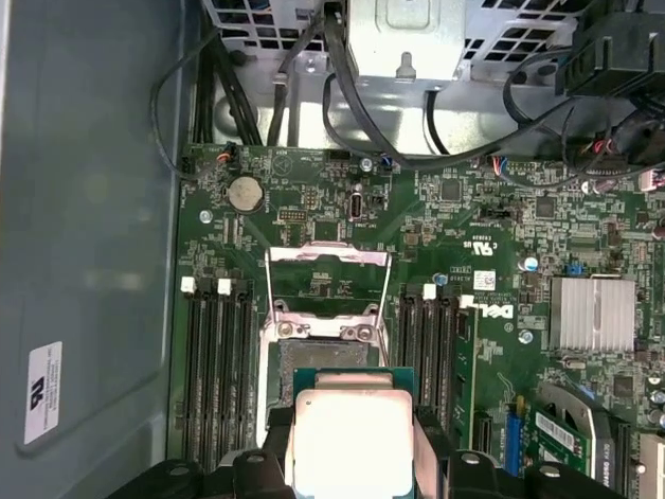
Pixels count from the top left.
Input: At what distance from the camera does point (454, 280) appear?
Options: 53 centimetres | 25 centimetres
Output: 25 centimetres
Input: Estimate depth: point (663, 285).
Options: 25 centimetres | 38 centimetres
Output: 25 centimetres
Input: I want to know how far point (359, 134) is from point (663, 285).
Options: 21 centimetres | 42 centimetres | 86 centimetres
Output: 21 centimetres
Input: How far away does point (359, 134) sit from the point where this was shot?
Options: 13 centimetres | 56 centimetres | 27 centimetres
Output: 27 centimetres
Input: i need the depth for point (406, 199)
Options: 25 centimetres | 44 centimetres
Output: 25 centimetres
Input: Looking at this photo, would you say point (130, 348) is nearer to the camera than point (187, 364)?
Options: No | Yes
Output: Yes
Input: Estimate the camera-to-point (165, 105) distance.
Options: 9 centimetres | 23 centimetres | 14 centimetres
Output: 23 centimetres
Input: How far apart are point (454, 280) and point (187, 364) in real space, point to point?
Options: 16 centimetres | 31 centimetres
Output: 16 centimetres
